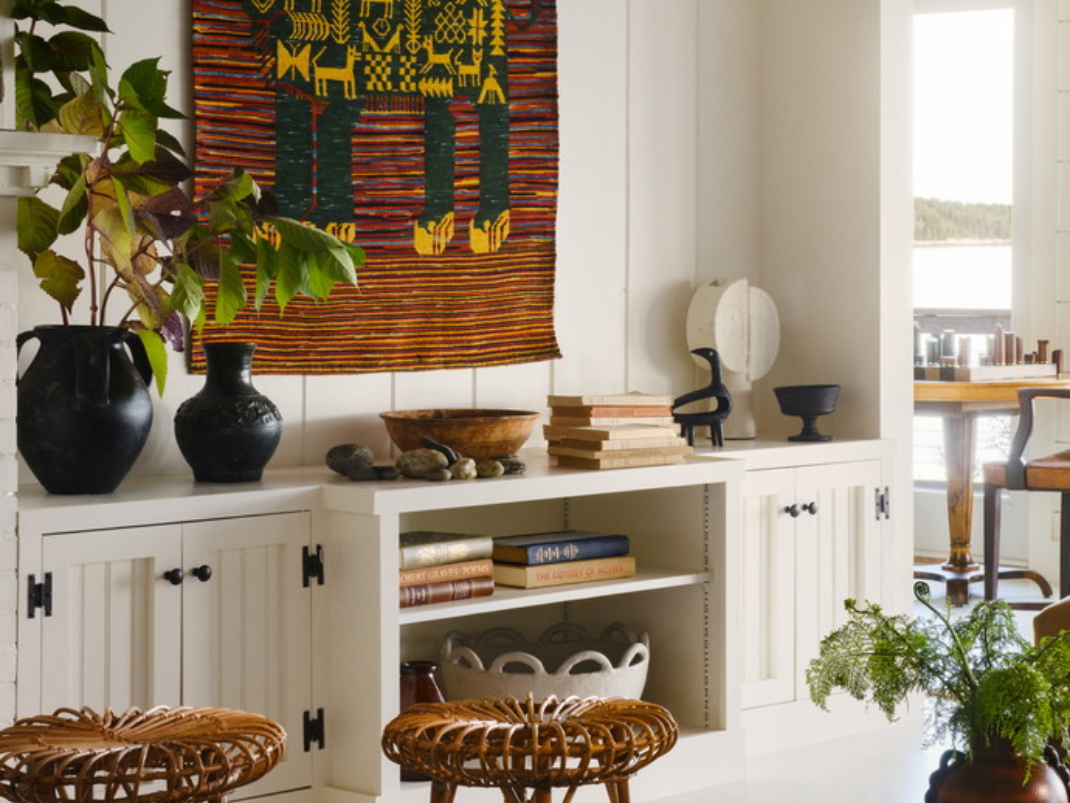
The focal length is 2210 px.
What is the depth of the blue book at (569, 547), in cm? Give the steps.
Endpoints: (492, 552), (629, 543)
True span ≈ 30.7 cm
Apparent span = √((629 − 492)² + (552 − 543)²) = 137 px
Depth = focal length × true span / apparent span = 2210 × 30.7 / 137 = 495.2 cm
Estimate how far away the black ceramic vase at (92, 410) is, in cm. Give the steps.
Endpoints: (85, 324), (84, 494)
True span ≈ 32.6 cm
Apparent span = √((85 − 84)² + (494 − 324)²) = 170 px
Depth = focal length × true span / apparent span = 2210 × 32.6 / 170 = 423.8 cm
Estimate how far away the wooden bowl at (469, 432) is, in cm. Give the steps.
Endpoints: (379, 415), (539, 415)
True span ≈ 35.2 cm
Apparent span = 539 − 379 = 160 px
Depth = focal length × true span / apparent span = 2210 × 35.2 / 160 = 486.2 cm
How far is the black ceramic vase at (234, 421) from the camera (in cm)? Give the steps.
Endpoints: (227, 342), (227, 483)
True span ≈ 28.9 cm
Apparent span = 483 − 342 = 141 px
Depth = focal length × true span / apparent span = 2210 × 28.9 / 141 = 453.0 cm
